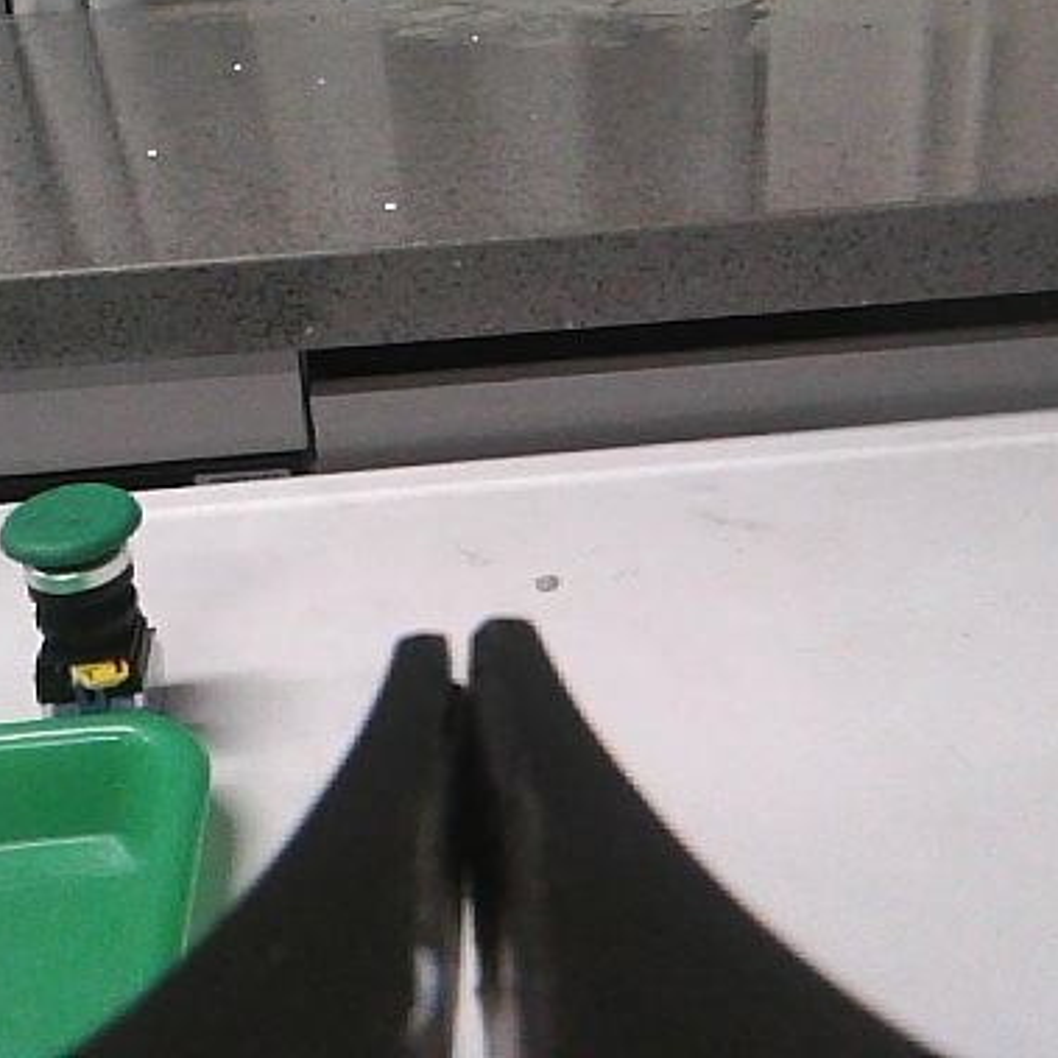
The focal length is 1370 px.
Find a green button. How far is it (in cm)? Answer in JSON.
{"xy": [79, 526], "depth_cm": 38.4}
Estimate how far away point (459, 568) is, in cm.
49.3
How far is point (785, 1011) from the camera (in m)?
0.063
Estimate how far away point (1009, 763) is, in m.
0.386
